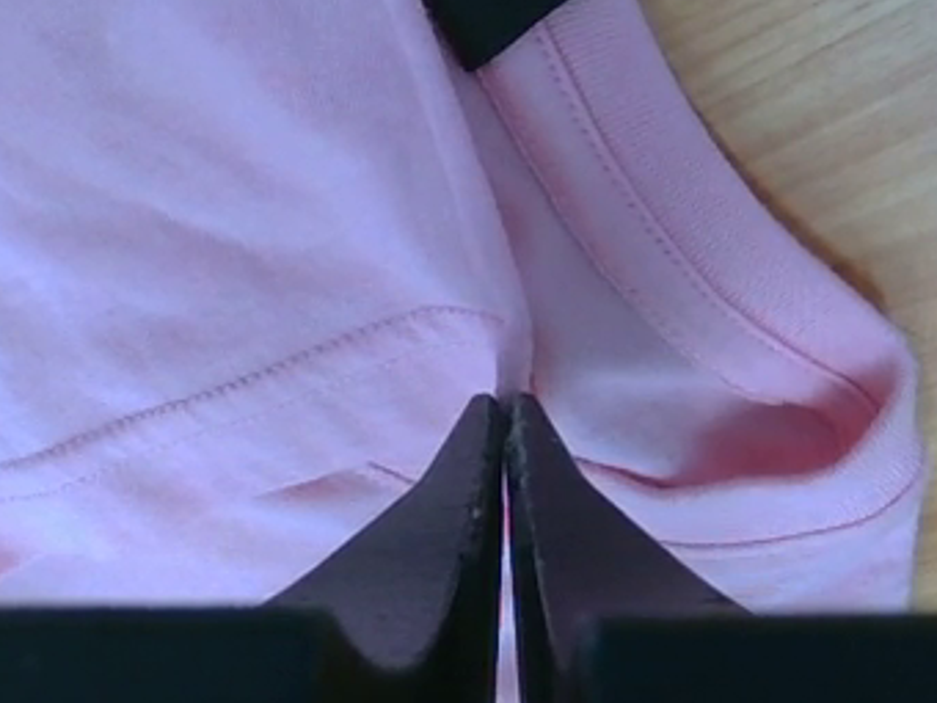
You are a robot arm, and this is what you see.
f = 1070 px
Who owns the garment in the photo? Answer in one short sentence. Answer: I can't tell from the photo who owns it.
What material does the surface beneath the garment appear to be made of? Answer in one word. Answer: Wood
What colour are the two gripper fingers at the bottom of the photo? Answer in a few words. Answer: Dark grey or black
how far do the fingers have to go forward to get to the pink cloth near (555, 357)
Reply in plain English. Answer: The fingertips would draw even with the pink cloth near (555, 357) after a forward move of 14 mm.
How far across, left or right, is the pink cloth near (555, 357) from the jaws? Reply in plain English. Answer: In the left-right direction, the pink cloth near (555, 357) is displaced from the claw by 7 mm right.
